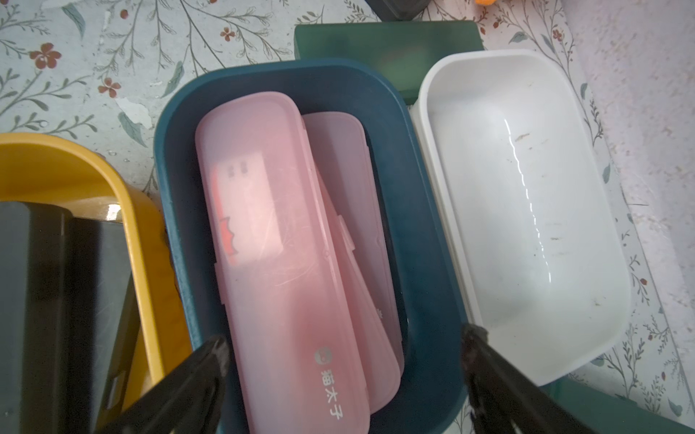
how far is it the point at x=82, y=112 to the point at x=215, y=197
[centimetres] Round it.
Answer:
14 cm
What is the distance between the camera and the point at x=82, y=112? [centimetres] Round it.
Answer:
19 cm
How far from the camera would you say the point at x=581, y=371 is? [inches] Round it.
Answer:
10 in
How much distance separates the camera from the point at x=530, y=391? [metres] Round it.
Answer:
0.07 m
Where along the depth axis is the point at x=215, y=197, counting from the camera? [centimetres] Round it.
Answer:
16 cm
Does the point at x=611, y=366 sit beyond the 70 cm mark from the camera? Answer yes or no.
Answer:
no
